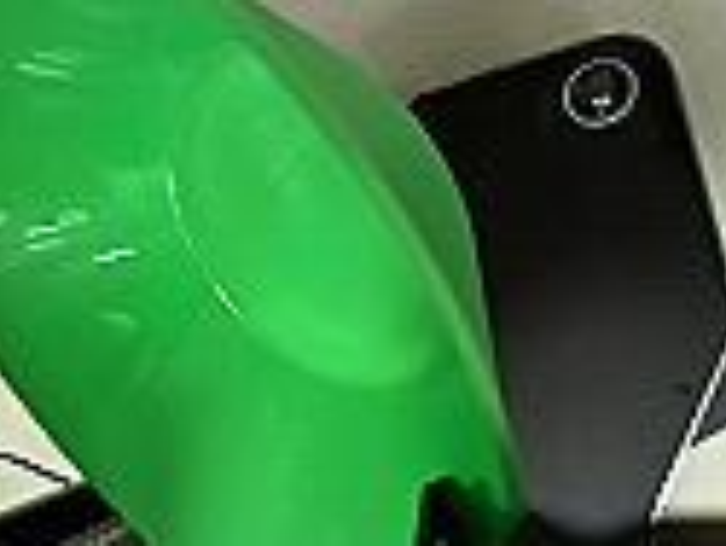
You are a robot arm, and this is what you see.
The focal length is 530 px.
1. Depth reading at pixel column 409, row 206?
About 10.2 cm
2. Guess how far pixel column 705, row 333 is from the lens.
About 37.8 cm
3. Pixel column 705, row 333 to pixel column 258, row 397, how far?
About 34.1 cm
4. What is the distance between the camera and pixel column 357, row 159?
About 9.6 cm
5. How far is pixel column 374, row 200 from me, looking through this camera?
About 9.6 cm
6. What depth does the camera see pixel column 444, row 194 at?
About 12.8 cm
